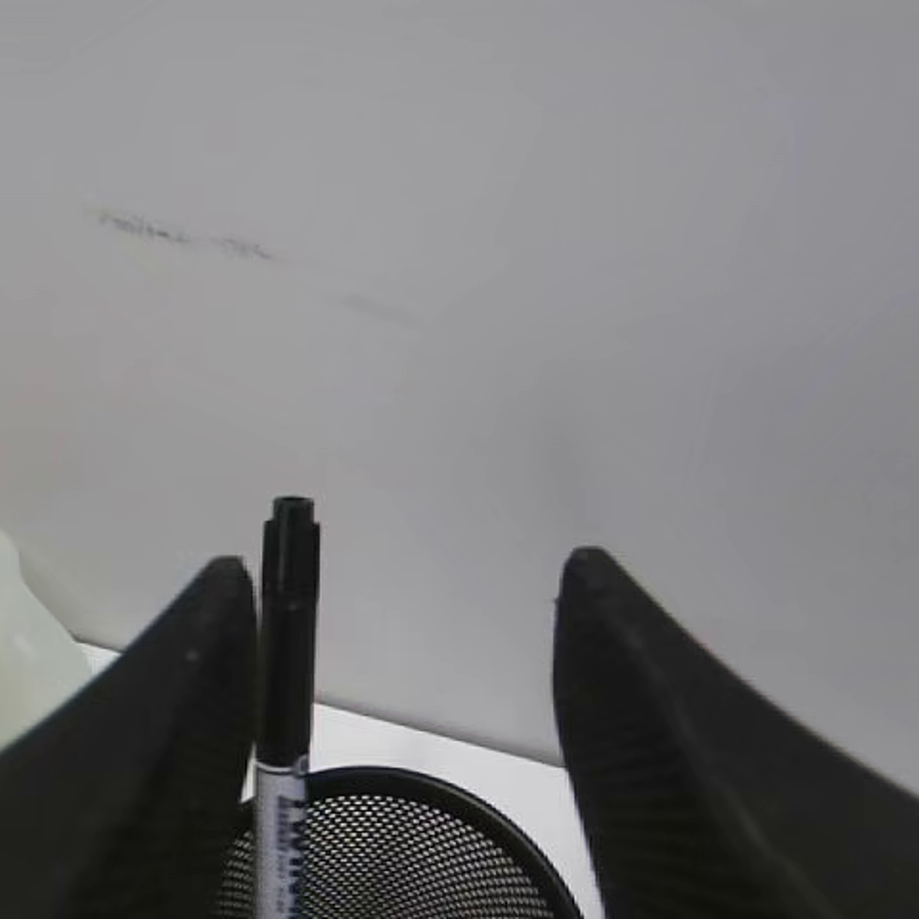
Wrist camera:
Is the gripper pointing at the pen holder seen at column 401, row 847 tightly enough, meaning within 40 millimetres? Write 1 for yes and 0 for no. 0
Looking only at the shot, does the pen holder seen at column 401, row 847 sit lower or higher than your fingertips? lower
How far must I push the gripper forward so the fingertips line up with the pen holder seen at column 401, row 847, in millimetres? 49 millimetres
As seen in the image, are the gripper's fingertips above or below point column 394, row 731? above
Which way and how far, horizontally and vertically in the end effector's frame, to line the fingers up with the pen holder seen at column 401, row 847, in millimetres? 2 millimetres left, 96 millimetres down
